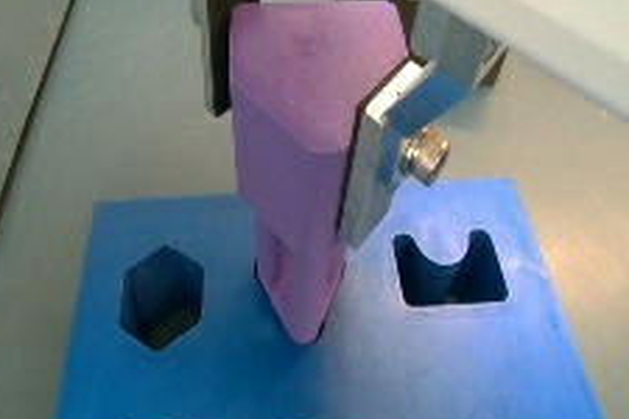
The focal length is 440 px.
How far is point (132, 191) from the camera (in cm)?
30.8
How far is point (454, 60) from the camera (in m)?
0.093
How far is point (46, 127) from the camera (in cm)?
33.8
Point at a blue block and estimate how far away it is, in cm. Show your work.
Pixel: (443, 389)
Opposite edges: (65, 386), (588, 386)
Size in the image = 588 − 65 = 523 px
Physical size ≈ 23.0 cm
Depth = focal length × physical size / size in the image = 440 × 23.0 / 523 = 19.3 cm
